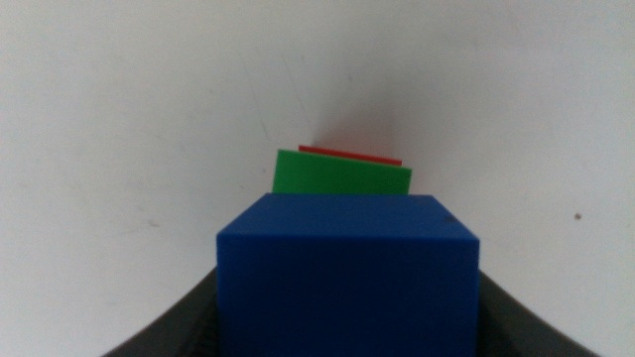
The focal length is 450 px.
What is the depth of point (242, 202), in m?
0.261
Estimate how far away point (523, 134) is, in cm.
25.5
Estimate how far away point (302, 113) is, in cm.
26.0
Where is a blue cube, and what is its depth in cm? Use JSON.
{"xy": [346, 268], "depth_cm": 9.5}
